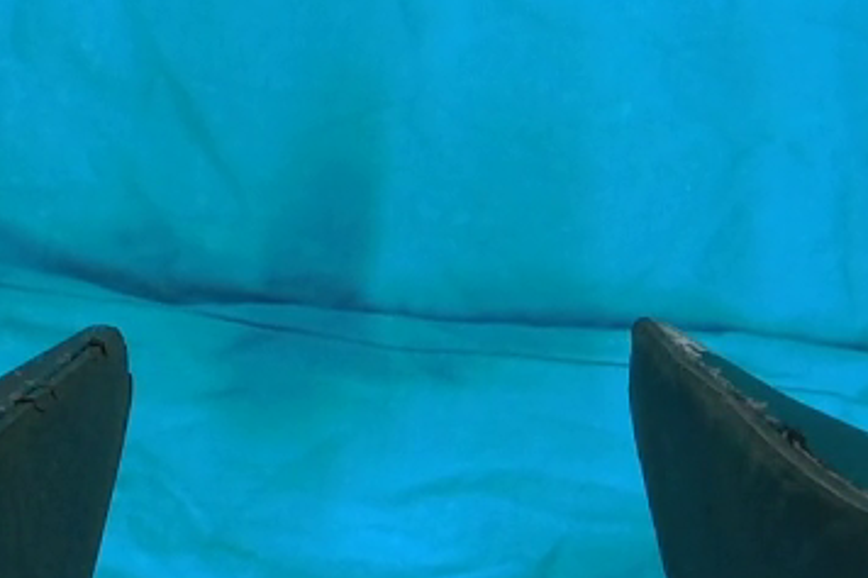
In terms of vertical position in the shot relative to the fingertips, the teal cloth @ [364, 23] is further up.
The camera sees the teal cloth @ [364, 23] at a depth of 22.2 centimetres.
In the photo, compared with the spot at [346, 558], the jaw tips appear higher.
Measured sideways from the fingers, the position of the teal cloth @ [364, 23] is 0.3 centimetres to the left.
